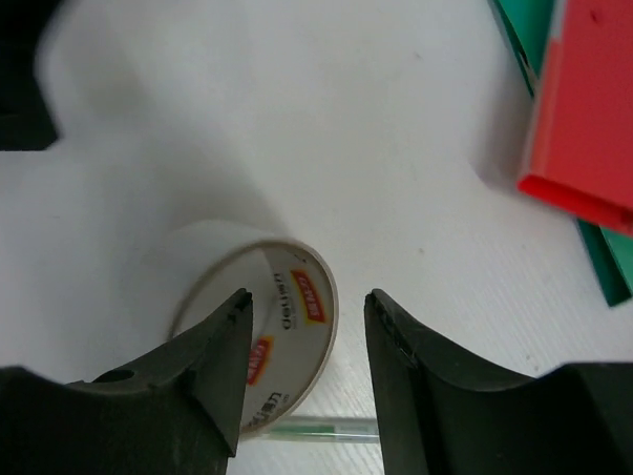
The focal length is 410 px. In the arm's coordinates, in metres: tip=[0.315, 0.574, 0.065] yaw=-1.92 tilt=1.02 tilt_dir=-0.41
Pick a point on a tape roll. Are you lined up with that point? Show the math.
Tape roll: at (281, 295)
Spot straight below the gripper: (295, 302)
Gap right in the picture ≈ -0.007 m
Gap up in the picture ≈ 0.003 m
Picture right, in the arm's axes = (cos(yaw), sin(yaw)) = (cos(-1.92), sin(-1.92)) = (-0.342, -0.940)
Picture up, in the arm's axes = (-sin(yaw), cos(yaw)) = (0.940, -0.342)
Move = gap right × picture right + gap up × picture up = -0.007 × (-0.342, -0.940) + 0.003 × (0.940, -0.342) = (0.005, 0.006) m
Target = tip + move = (0.315, 0.574) + (0.005, 0.006) = (0.320, 0.580) m
Length of the move = √(0.005² + 0.006²) = 0.008 m
Lined up (within 0.02 m)? 0.008 < 0.02, so yes
